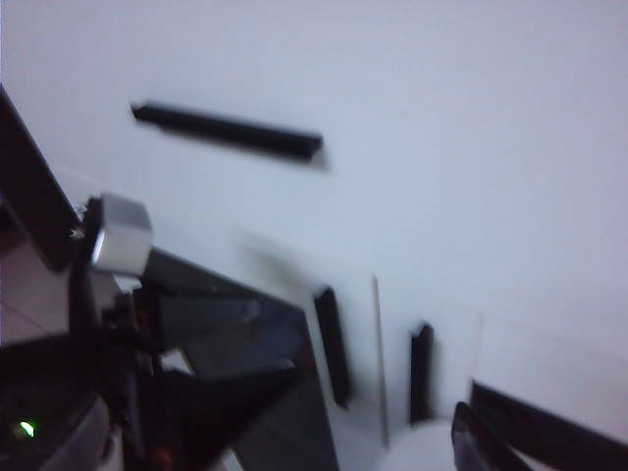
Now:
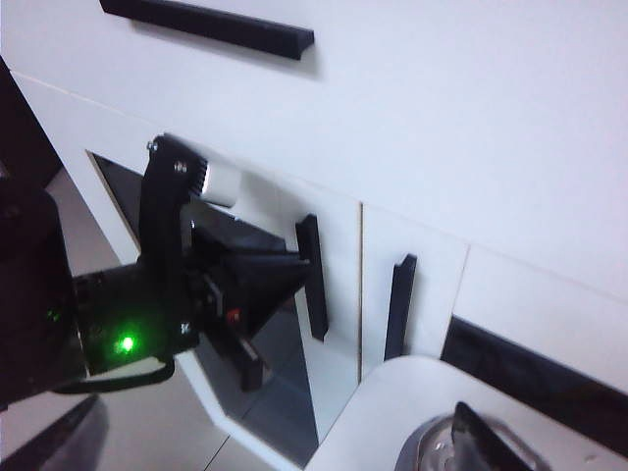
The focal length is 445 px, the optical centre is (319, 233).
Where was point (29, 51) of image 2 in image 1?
[61, 149]
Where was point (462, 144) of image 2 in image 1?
[464, 226]
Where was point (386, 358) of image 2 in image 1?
[411, 424]
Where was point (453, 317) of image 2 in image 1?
[474, 380]
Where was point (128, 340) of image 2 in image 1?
moved
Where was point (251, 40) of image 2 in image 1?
[267, 145]
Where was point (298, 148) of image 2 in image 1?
[313, 230]
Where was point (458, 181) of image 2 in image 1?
[464, 257]
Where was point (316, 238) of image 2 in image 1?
[334, 309]
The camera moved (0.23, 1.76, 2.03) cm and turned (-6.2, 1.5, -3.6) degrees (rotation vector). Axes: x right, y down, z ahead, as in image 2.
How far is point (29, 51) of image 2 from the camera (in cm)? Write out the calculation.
Same point in image 1: (61, 149)
Lens distortion: small
With the camera's turn undone = (61, 149) rotated by (6.2, -1.5, 3.6) degrees = (45, 79)
Disparity in y = 79 - 51 = 28 px
Pixels from centre = 79 - 233 = -154 px
Depth = (focal length × move down - pixels from centre × move ahead) / disparity = (445 × 1.76 - (-154) × 2.03) / 28 = (783.2 - (-312.62)) / 28 = 1095.82 / 28 = 39.1 cm
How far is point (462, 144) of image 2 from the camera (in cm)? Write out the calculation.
Same point in image 1: (464, 226)
Lens distortion: small
With the camera's turn undone = (464, 226) rotated by (6.2, -1.5, 3.6) degrees = (454, 187)
Disparity in y = 187 - 144 = 43 px
Pixels from centre = 187 - 233 = -46 px
Depth = (focal length × move down - pixels from centre × move ahead) / disparity = (445 × 1.76 - (-46) × 2.03) / 43 = (783.2 - (-93.38)) / 43 = 876.58 / 43 = 20.4 cm
